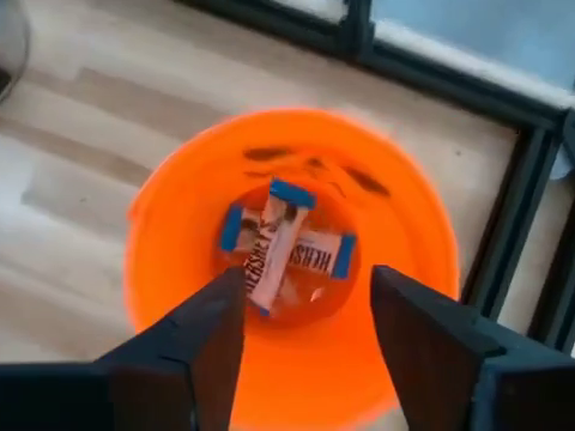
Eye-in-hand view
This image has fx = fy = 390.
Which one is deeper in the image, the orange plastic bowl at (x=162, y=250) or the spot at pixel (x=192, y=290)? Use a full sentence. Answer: Between the spot at pixel (x=192, y=290) and the orange plastic bowl at (x=162, y=250), the one lying at greater depth is the spot at pixel (x=192, y=290).
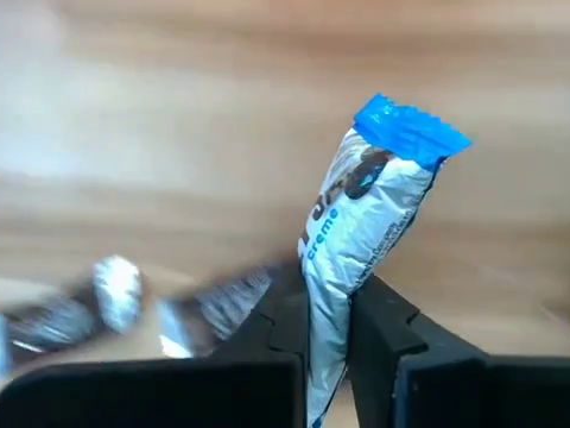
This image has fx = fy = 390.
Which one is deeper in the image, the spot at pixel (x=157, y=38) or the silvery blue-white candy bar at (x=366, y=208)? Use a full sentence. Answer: Between the silvery blue-white candy bar at (x=366, y=208) and the spot at pixel (x=157, y=38), the one lying at greater depth is the spot at pixel (x=157, y=38).
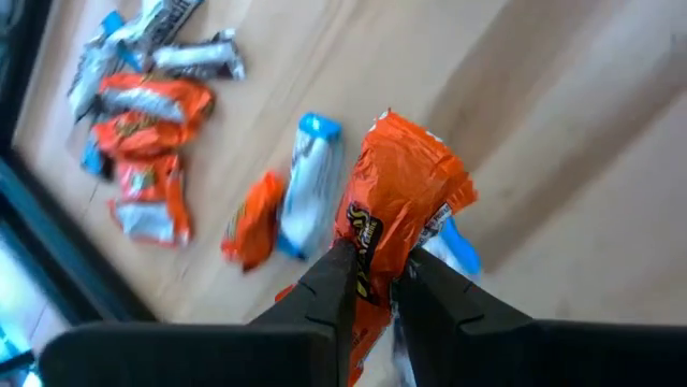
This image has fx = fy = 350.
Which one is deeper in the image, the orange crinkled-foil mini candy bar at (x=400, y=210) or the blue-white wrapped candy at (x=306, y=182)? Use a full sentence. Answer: Between the blue-white wrapped candy at (x=306, y=182) and the orange crinkled-foil mini candy bar at (x=400, y=210), the one lying at greater depth is the blue-white wrapped candy.
